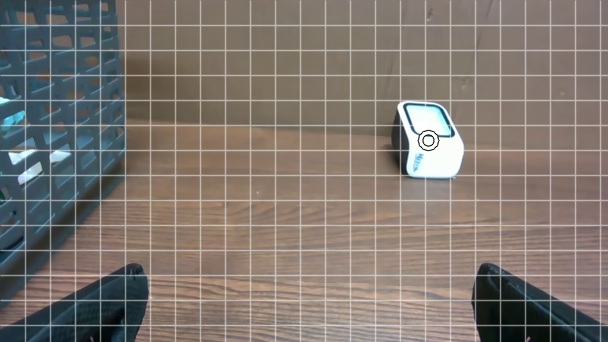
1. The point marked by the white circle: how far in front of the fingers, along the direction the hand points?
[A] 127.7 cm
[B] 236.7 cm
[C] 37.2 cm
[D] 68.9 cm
C
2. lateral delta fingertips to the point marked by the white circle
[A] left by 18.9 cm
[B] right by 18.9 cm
B
